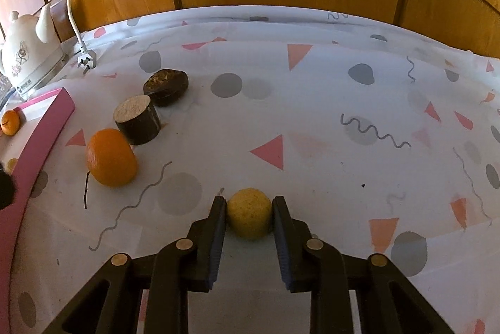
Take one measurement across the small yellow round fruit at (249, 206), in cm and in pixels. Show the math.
Physical span: about 2.9 cm
Edges: (249, 187), (249, 240)
Apparent span = 240 - 187 = 53 px
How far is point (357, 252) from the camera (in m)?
0.101
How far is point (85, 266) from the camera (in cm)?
9.4
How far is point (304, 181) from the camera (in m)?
0.135
